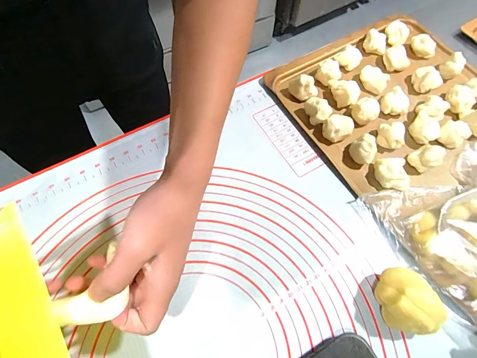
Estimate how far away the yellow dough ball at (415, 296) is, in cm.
29.7
